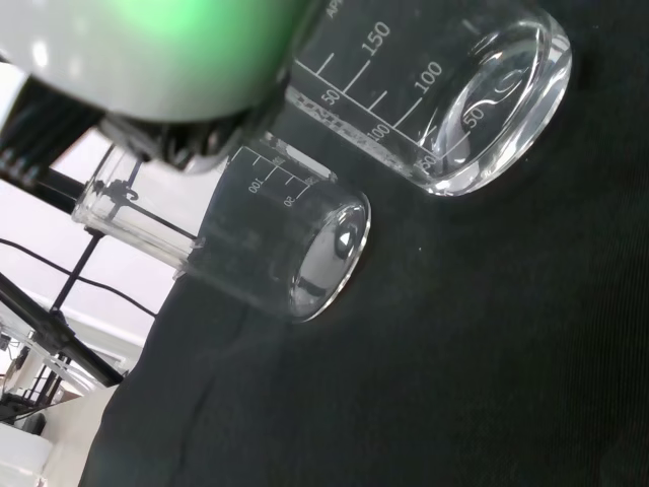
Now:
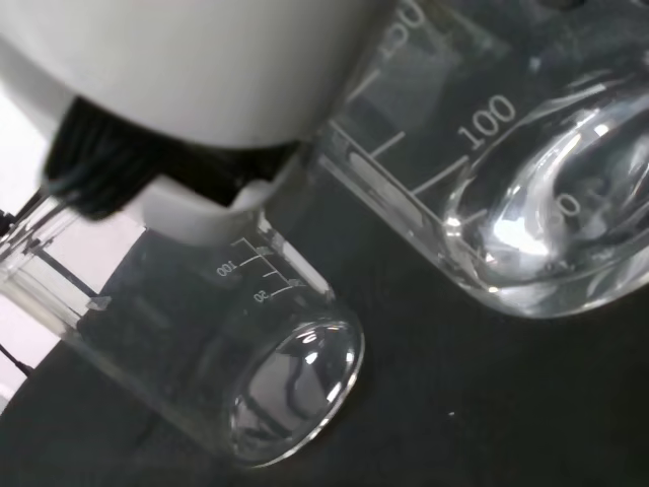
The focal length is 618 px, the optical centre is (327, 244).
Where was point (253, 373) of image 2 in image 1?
[301, 258]
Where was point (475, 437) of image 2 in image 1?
[432, 256]
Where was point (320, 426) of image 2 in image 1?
[345, 280]
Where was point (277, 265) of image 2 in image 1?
[292, 170]
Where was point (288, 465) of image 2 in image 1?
[327, 312]
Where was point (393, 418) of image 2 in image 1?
[387, 260]
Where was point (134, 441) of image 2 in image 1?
[234, 329]
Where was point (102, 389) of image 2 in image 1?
[210, 302]
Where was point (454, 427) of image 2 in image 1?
[421, 254]
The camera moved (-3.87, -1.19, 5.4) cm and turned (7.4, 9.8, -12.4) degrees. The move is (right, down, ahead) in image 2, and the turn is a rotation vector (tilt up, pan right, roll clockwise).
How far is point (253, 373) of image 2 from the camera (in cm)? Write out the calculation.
Same point in image 1: (301, 258)
Lens distortion: small
With the camera's turn undone = (301, 258) rotated by (-7.4, -9.8, 12.4) degrees = (182, 321)
Shift in x = 182 − 253 = -71 px
Pixels from centre = 182 − 327 = -145 px
Depth = (focal length × move right − pixels from centre × move ahead) / shift = (618 × (-3.87) − (-145) × 5.4) / (-71) = (-2391.66 − (-783)) / (-71) = -1608.66 / (-71) = 22.7 cm
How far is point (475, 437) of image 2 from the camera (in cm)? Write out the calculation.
Same point in image 1: (432, 256)
Lens distortion: small
With the camera's turn undone = (432, 256) rotated by (-7.4, -9.8, 12.4) degrees = (313, 346)
Shift in x = 313 − 475 = -162 px
Pixels from centre = 313 − 327 = -14 px
Depth = (focal length × move right − pixels from centre × move ahead) / shift = (618 × (-3.87) − (-14) × 5.4) / (-162) = (-2391.66 − (-75.6)) / (-162) = -2316.06 / (-162) = 14.3 cm
